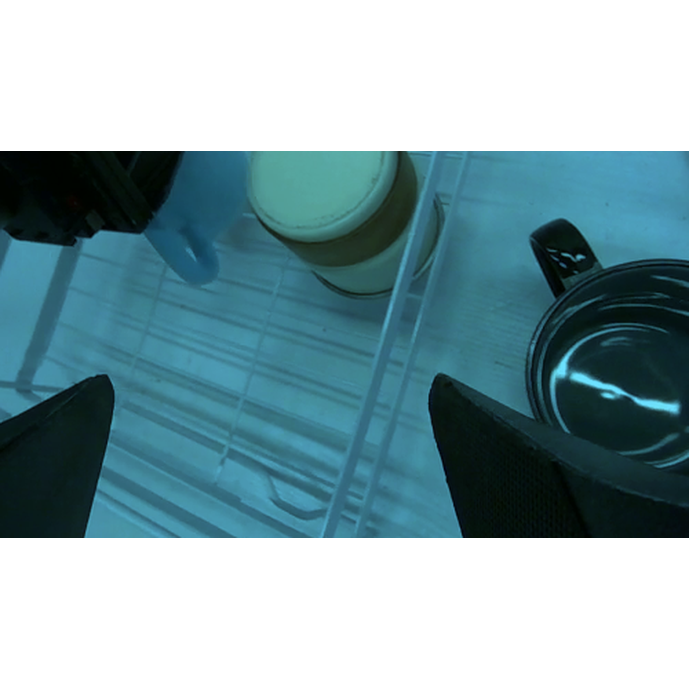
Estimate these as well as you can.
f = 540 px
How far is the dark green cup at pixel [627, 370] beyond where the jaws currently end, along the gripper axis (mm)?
About 62 mm
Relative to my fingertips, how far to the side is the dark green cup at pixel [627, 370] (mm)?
173 mm right
